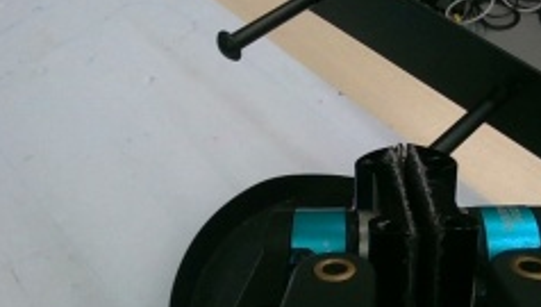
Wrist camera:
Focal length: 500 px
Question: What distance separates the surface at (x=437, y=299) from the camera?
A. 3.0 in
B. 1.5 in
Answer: A. 3.0 in

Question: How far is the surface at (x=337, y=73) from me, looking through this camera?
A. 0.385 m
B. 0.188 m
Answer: A. 0.385 m

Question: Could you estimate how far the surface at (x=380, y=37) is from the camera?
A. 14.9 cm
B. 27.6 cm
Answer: A. 14.9 cm

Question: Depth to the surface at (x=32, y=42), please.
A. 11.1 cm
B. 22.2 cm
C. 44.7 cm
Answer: C. 44.7 cm

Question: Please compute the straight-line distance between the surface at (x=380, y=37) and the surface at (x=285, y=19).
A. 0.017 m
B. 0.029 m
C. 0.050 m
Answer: B. 0.029 m

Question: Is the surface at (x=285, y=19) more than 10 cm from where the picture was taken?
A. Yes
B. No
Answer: A. Yes

